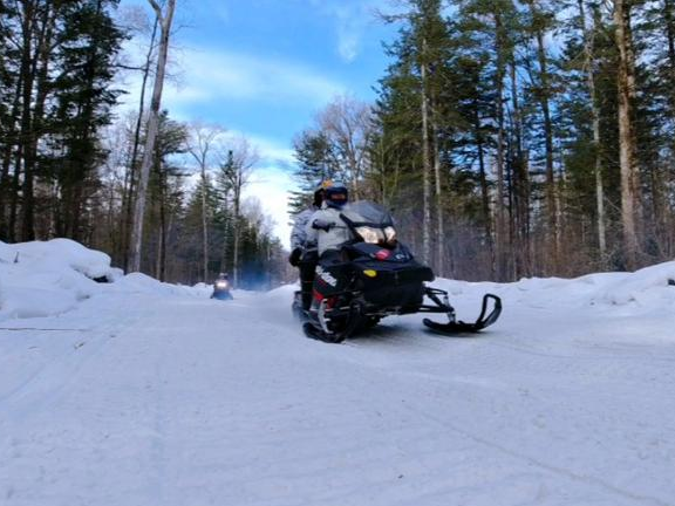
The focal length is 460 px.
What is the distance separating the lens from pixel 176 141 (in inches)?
1192

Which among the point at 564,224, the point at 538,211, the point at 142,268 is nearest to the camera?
the point at 564,224

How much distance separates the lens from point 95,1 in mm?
18426

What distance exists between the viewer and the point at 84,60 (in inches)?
714

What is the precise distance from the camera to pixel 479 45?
17.3 metres

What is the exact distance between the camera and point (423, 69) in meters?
17.1

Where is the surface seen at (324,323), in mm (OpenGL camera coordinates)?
(-131, -716, -4654)

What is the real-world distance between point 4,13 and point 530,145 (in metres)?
21.0

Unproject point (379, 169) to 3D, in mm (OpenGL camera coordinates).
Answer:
(2295, 4564, -25191)

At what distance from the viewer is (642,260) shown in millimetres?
11103

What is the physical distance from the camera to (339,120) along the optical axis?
27323mm

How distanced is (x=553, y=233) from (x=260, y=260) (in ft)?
128

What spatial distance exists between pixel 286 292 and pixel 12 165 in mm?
11524

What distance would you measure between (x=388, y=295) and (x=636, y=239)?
9818 mm

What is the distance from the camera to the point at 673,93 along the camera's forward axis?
44.8 feet

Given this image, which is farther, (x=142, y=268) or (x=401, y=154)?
(x=142, y=268)

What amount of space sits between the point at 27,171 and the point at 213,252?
3136 centimetres

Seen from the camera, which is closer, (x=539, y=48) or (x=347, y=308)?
(x=347, y=308)

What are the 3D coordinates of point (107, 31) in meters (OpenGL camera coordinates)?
(-9.03, 8.72, -18.37)

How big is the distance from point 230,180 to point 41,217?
50.0 ft

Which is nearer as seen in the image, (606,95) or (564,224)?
(606,95)

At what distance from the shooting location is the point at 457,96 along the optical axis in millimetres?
18830

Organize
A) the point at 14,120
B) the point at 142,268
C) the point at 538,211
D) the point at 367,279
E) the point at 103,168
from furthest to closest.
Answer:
the point at 142,268 > the point at 103,168 > the point at 538,211 > the point at 14,120 > the point at 367,279
